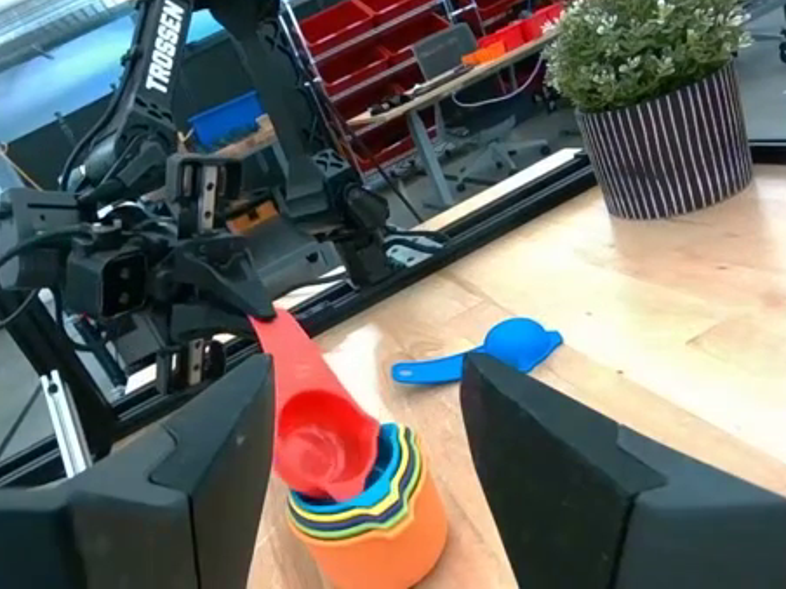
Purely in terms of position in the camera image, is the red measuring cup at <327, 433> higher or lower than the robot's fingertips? The red measuring cup at <327, 433> is lower in the camera image.
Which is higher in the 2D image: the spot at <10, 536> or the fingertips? In the 2D image, the fingertips appear higher than the spot at <10, 536>.
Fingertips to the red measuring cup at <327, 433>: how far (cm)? That's about 19.7 centimeters.
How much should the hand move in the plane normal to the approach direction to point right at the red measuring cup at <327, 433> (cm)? It's 0.2 centimeters to the left and 12.4 centimeters down.
